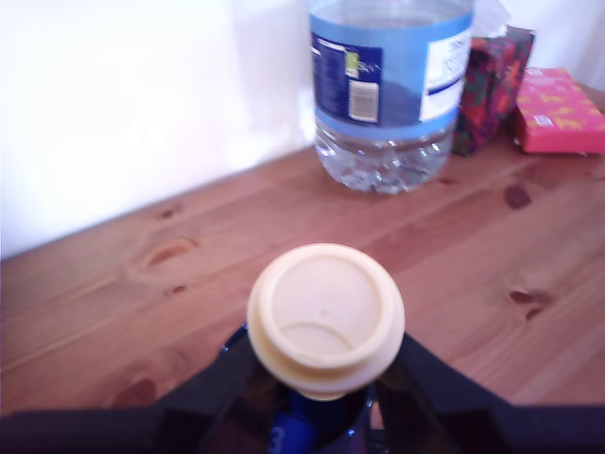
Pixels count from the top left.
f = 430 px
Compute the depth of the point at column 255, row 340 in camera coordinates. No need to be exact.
4 in.
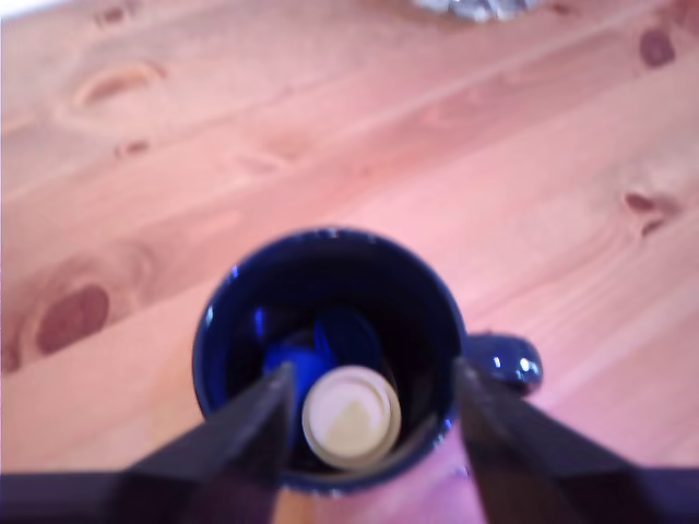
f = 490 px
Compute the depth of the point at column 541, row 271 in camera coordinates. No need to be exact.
11 in.
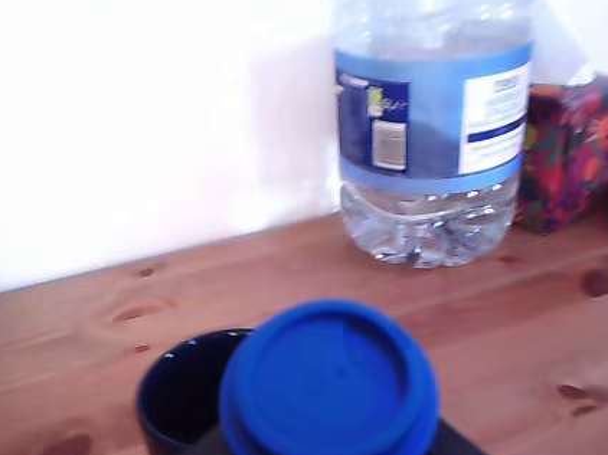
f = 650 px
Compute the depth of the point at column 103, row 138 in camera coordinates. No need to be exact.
21 in.
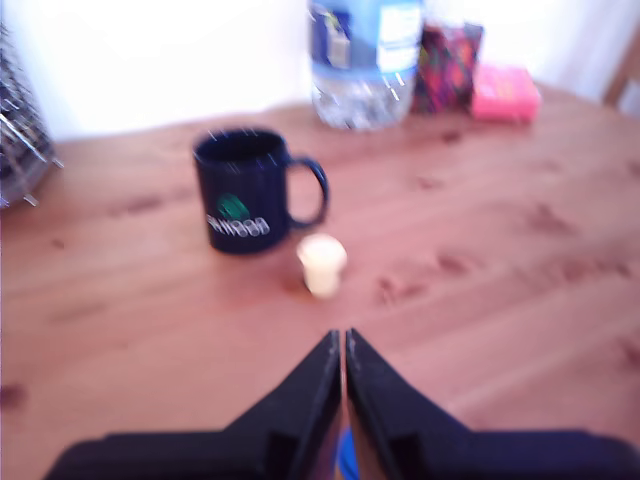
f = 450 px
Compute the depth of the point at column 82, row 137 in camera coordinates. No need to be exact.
25 in.
